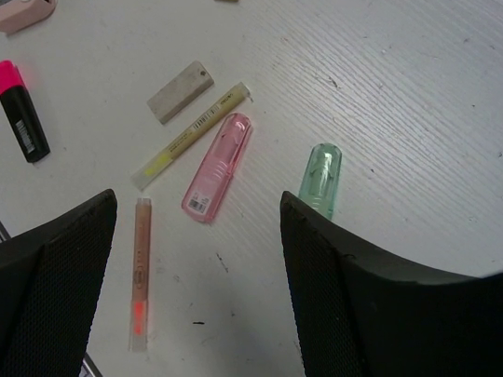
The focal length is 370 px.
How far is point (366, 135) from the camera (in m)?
0.25
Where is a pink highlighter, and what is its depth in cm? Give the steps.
Pixel: (209, 185)
Opposite edges: (194, 219), (240, 113)
Span in pixels = sqrt((240 - 194)^2 + (219 - 113)^2) = 116 px
True span ≈ 8.6 cm
Depth = focal length * true span / span in pixels = 370 * 8.6 / 116 = 27.4 cm
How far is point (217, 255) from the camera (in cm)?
27.6
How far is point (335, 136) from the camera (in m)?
0.26
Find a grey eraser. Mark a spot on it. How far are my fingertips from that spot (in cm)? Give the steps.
Where the fingertips would meet: pixel (197, 199), depth ≈ 14.9 cm
Grey eraser: pixel (195, 79), depth ≈ 28.5 cm
Forward = object depth - fingertip depth = 28.5 - 14.9 = 13.6 cm
Right of the fingertips ≈ -0.7 cm
Down from the fingertips ≈ -7.9 cm
Total distance = sqrt(forward^2 + right^2 + down^2) = sqrt(13.6^2 + (-0.7)^2 + (-7.9)^2) = 15.7 cm
